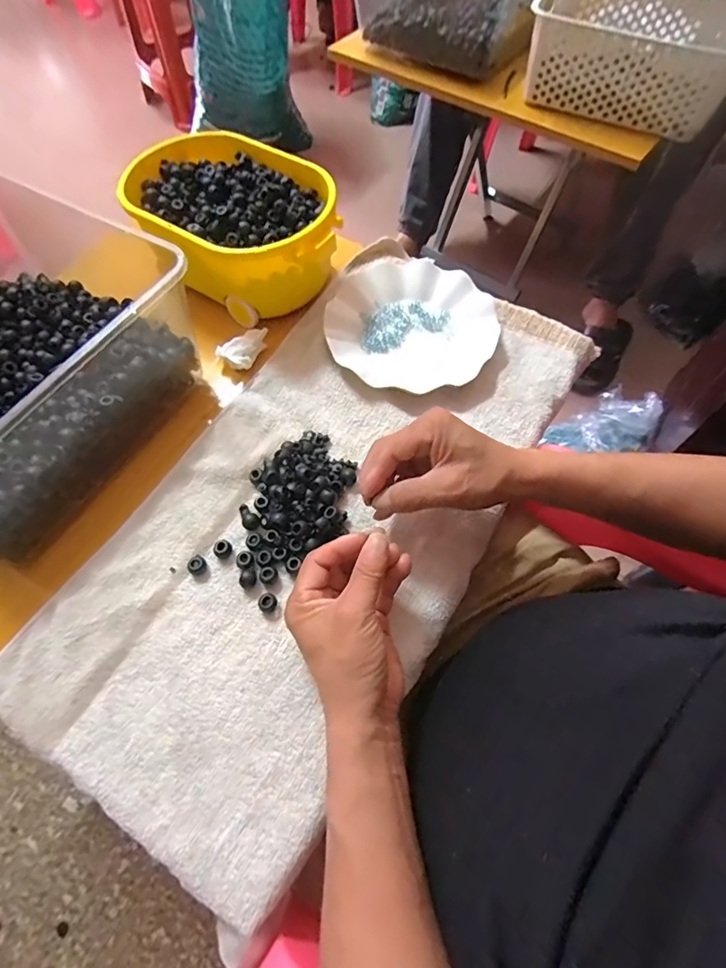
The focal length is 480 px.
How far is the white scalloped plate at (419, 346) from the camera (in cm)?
52.3
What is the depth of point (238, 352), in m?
0.50
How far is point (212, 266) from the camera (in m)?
0.49
